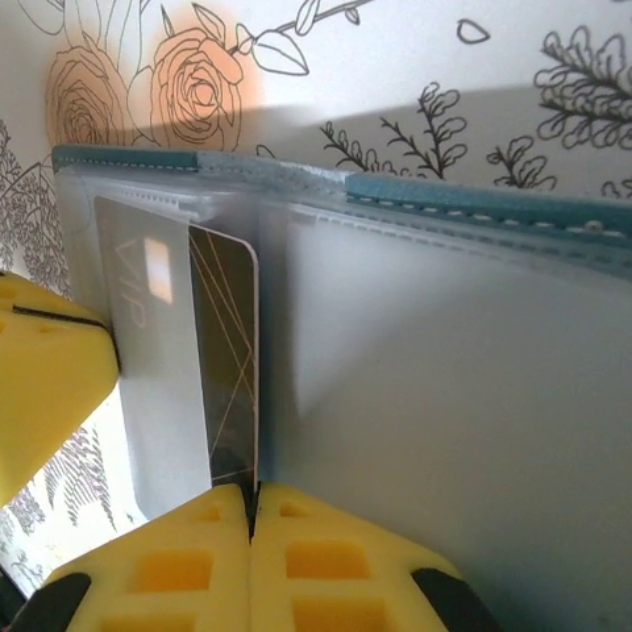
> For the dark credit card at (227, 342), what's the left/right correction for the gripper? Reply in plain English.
Compared with the fingertips, the dark credit card at (227, 342) sits off to the side by 0.4 centimetres to the left.
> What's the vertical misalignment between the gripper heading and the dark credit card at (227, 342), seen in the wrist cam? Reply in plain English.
In the gripper's frame, the dark credit card at (227, 342) sits relative to its pointing line, up or down, at 3.3 centimetres up.
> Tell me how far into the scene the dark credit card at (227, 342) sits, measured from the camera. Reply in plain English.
Measured from the camera, the dark credit card at (227, 342) is 8.2 centimetres away.
